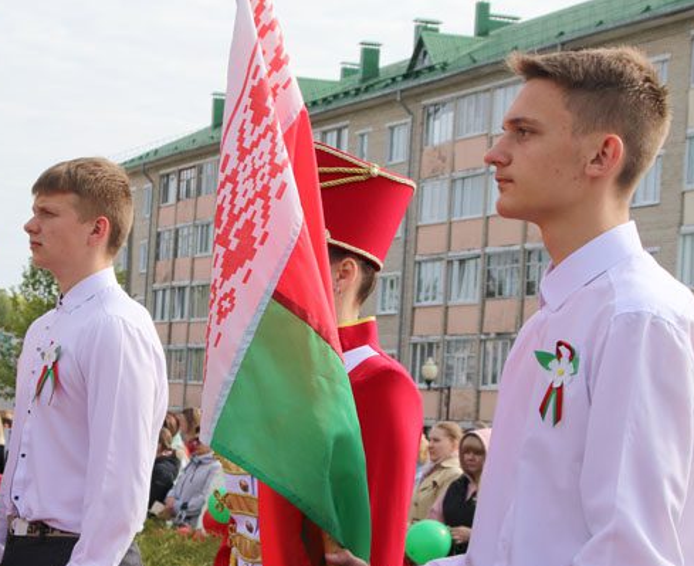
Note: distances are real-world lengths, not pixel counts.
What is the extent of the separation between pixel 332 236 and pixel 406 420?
65 cm

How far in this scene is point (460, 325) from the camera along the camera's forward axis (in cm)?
5521

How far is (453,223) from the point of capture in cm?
5563

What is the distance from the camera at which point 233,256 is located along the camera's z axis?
4.10 metres

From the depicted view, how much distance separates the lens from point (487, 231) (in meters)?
53.7

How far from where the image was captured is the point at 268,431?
151 inches

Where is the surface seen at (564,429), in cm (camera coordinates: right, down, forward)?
(43, 29, 335)

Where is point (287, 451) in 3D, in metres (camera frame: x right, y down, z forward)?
(-0.13, 0.38, 3.80)

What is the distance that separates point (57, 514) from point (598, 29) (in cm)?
4266

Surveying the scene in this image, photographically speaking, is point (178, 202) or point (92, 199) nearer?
point (92, 199)

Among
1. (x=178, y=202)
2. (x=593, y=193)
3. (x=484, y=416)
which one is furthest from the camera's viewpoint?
(x=178, y=202)

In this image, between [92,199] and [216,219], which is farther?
[92,199]

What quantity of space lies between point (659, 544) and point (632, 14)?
4483cm

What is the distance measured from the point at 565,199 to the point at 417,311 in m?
54.1

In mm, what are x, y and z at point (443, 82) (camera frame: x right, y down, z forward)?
(3134, -6500, 55131)

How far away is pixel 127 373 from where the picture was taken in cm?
544

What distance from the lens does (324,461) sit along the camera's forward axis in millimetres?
3804

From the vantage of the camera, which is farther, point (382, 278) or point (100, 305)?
point (382, 278)

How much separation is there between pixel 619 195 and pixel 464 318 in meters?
51.5

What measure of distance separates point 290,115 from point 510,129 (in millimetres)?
822

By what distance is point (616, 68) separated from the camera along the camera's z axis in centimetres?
360

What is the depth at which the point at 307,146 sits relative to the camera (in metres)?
4.35

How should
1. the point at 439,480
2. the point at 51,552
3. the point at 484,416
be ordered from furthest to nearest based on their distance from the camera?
the point at 484,416 > the point at 439,480 > the point at 51,552
